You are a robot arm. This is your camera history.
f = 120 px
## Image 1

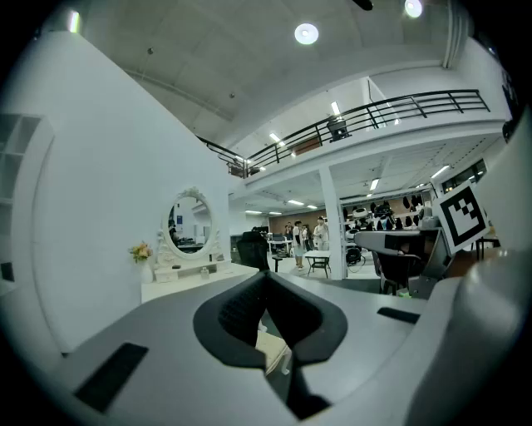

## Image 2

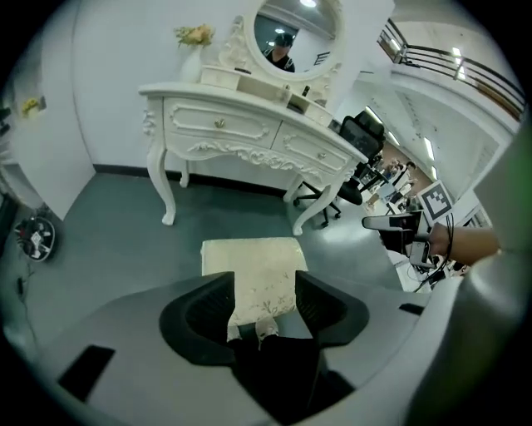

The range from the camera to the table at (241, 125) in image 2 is 0.4 m.
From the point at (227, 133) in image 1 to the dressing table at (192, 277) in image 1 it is 6.2 m.
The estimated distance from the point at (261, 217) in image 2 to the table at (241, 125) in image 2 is 0.8 m.
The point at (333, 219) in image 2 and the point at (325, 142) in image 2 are 1.3 m apart.
